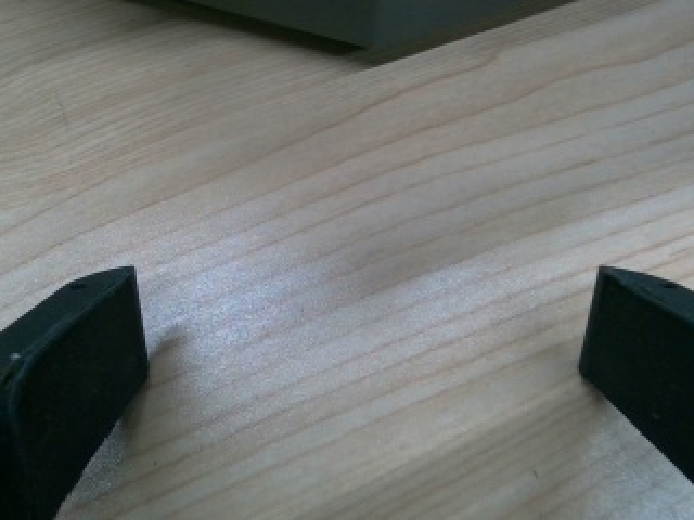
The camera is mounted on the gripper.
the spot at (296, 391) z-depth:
0.117 metres.
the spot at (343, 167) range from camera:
0.150 metres.
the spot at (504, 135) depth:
0.159 metres.
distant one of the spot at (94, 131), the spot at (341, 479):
The spot at (94, 131).
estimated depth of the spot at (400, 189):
0.147 metres.
